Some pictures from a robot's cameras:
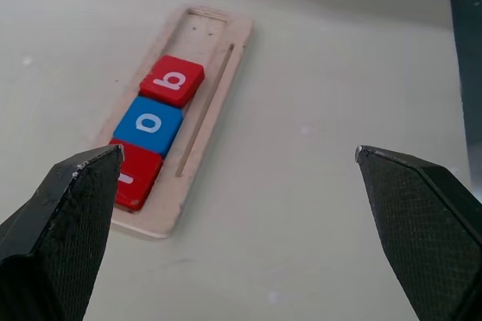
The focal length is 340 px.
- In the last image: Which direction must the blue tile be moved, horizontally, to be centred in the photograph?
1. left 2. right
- 2
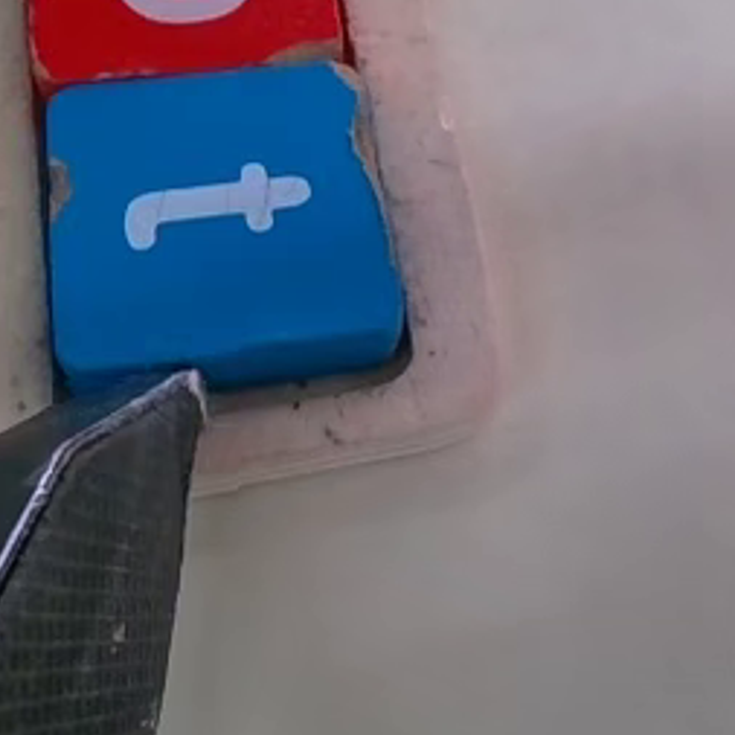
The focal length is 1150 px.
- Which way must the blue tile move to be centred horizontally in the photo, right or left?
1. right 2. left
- 1
